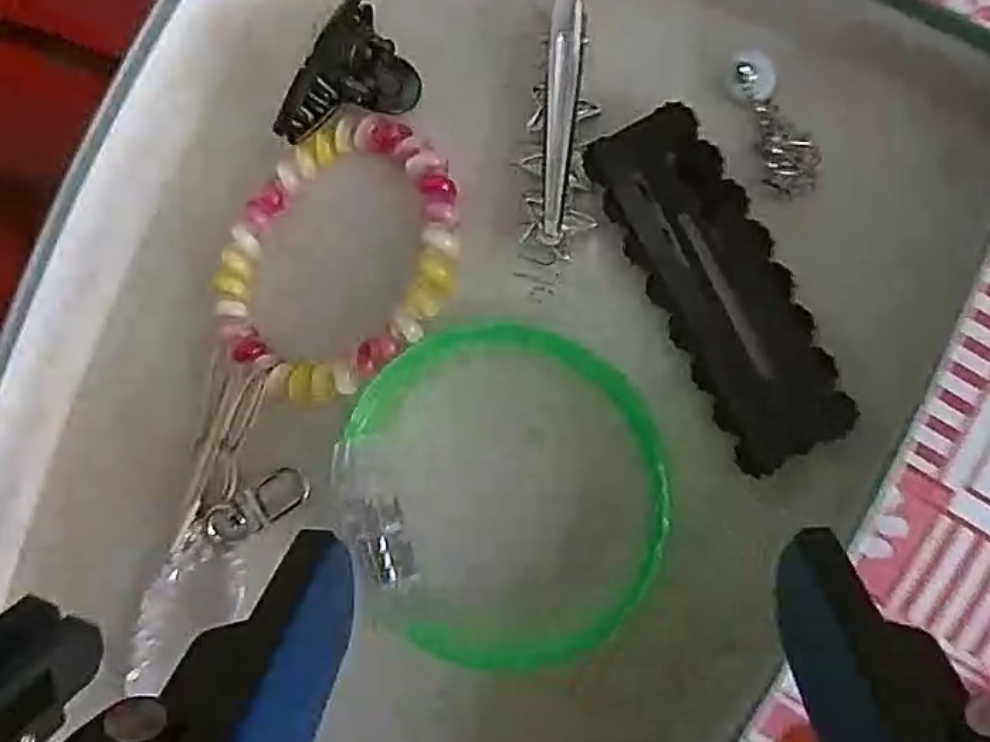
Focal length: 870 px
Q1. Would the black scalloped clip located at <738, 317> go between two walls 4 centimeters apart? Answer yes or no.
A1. Yes.

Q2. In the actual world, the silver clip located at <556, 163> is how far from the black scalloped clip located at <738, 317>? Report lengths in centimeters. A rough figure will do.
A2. Roughly 5 centimeters.

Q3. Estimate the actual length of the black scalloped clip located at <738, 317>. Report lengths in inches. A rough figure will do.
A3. Roughly 3 inches.

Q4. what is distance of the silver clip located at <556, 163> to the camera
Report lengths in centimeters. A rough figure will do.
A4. Roughly 19 centimeters.

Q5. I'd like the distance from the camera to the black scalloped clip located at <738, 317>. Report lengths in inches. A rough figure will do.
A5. Roughly 7 inches.

